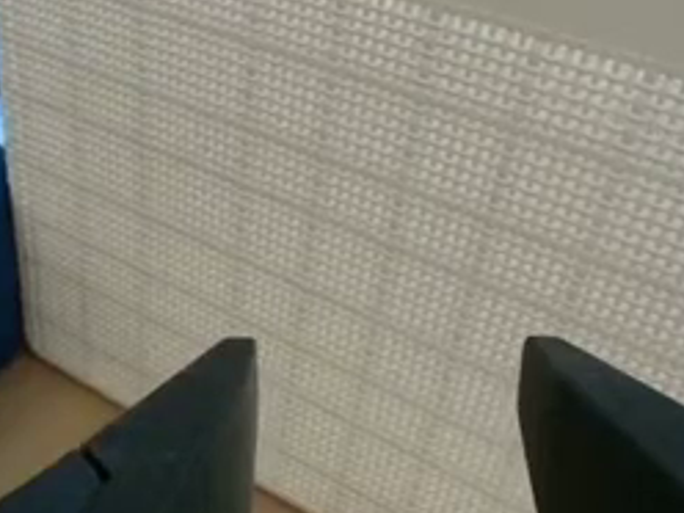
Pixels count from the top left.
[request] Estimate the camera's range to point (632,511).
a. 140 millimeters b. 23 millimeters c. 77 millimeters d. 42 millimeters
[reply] c
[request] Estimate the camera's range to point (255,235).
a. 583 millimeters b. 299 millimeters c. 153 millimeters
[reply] b
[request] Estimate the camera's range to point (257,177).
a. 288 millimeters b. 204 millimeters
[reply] a
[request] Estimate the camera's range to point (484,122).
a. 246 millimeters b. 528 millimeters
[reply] a
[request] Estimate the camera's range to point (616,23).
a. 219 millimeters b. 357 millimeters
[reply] a
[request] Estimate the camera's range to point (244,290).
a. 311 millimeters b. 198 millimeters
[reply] a
